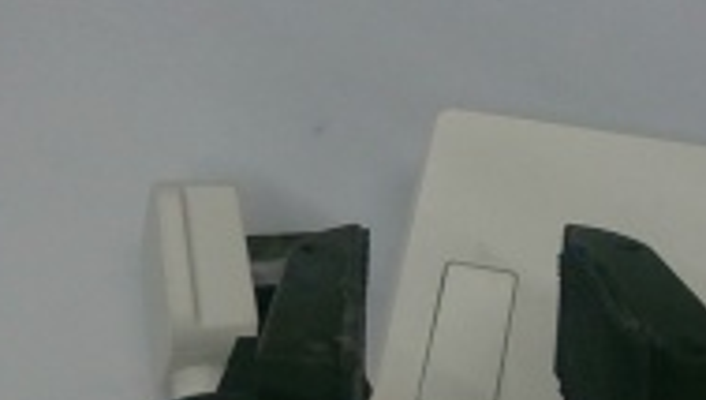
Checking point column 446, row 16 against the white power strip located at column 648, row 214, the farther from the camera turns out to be point column 446, row 16.
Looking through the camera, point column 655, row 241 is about 15 centimeters away.
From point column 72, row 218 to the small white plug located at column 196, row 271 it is 6 centimeters.
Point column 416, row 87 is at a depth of 20 centimeters.
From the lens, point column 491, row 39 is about 20 centimeters away.
